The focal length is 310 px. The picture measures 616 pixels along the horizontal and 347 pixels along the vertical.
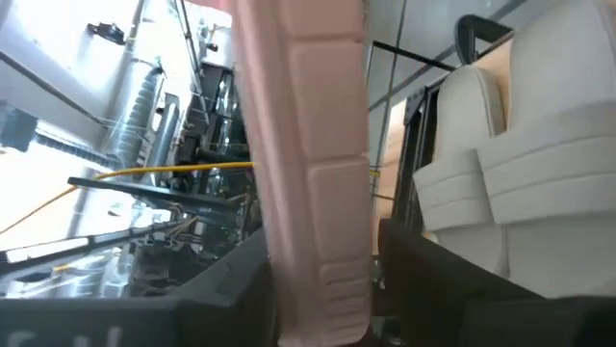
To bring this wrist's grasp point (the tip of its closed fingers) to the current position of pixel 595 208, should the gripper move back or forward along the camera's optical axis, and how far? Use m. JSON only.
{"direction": "forward", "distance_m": 0.089}

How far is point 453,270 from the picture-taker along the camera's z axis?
0.069 metres

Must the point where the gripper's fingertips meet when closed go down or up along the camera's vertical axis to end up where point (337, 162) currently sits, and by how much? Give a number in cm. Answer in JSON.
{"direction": "up", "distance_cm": 2.1}

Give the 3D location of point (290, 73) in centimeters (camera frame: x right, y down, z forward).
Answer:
(-0.3, -2.0, 6.2)

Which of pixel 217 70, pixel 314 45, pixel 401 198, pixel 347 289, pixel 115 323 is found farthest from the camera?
pixel 217 70

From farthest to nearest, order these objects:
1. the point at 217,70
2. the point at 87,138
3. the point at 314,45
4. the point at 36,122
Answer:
the point at 217,70 > the point at 87,138 > the point at 36,122 > the point at 314,45

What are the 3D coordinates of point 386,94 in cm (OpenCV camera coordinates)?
(74.7, -75.1, 289.4)

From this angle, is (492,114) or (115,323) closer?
(115,323)

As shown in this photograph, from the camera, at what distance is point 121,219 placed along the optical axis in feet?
12.675

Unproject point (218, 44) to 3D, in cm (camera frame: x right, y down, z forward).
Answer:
(-139.9, -207.7, 492.5)

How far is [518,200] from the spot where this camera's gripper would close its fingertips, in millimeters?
204

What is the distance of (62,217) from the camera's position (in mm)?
3189

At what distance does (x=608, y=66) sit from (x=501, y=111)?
10.6 centimetres

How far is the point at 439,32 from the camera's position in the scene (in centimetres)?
218.7

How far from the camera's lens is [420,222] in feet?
1.714

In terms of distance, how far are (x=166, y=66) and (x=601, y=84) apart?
5019 millimetres

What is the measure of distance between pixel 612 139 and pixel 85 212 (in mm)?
4187

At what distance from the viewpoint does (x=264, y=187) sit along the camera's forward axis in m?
0.072

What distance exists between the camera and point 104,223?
3.641 metres

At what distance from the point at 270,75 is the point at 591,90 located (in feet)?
0.942

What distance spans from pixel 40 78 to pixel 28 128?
0.675m

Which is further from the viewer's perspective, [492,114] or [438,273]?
[492,114]

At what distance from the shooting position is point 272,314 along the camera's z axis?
0.085 m

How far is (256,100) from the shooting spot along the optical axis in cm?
6.4

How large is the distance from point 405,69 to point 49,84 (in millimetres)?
3407

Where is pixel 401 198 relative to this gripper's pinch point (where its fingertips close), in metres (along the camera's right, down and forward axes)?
(0.164, 0.022, 0.459)
